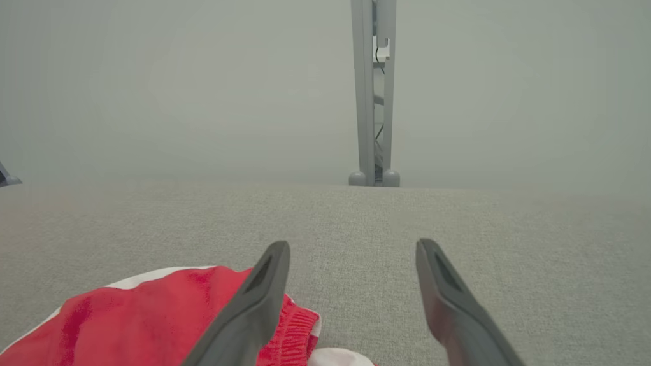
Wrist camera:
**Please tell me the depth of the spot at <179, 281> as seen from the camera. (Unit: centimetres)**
22.9

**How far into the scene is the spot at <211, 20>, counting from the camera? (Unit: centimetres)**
61.7

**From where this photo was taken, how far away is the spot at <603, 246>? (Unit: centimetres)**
27.9

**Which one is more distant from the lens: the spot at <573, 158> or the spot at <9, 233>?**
spot at <573, 158>

